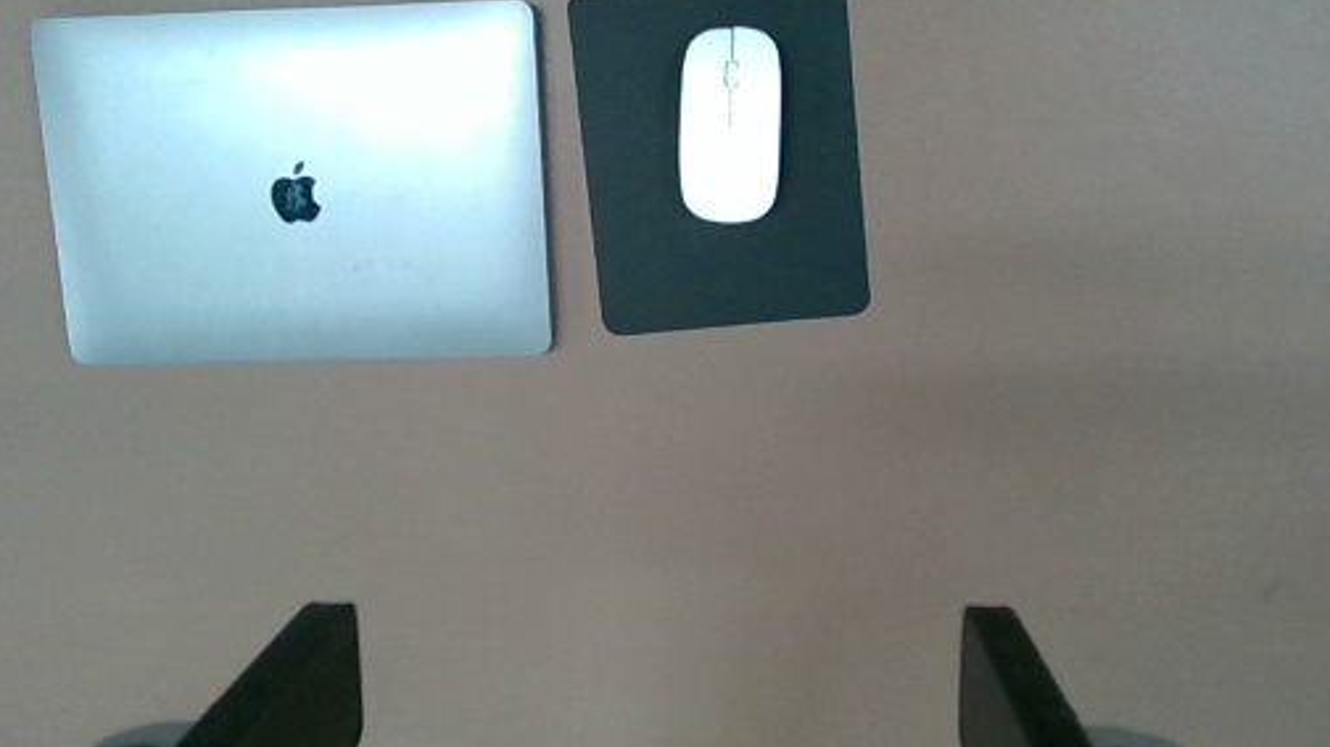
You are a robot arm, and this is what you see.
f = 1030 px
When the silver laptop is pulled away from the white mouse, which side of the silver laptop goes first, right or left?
left

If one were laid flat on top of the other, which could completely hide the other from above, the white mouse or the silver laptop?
the silver laptop

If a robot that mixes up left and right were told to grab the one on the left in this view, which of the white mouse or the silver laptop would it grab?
the white mouse

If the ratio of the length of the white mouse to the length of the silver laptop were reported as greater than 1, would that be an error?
yes

